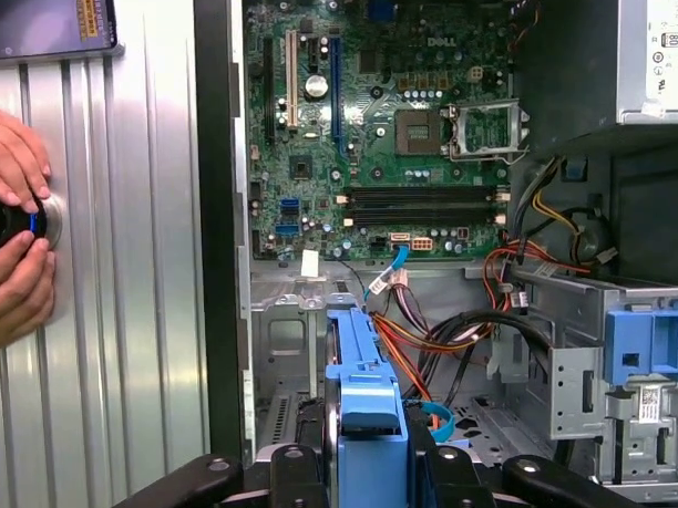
deeper object, the surface at (575,164) vs the blue carrier located at (367,400) ... the surface at (575,164)
the black knob located at (18,221) camera range ... 0.39 m
the surface at (322,236) distance from viewpoint ... 0.42 m
Euclidean the blue carrier located at (367,400)–the black knob located at (18,221) ... 0.40 m
